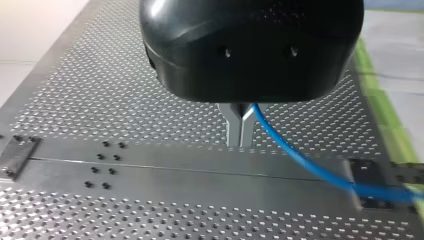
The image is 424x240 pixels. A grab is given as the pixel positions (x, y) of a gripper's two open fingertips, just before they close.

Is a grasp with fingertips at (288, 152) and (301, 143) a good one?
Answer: No

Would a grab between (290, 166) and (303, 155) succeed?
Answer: Yes

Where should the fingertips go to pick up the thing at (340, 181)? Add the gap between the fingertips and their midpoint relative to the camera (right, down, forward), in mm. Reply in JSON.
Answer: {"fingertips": [[291, 173], [310, 154]], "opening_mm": 59, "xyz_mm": [152, 61, 542]}

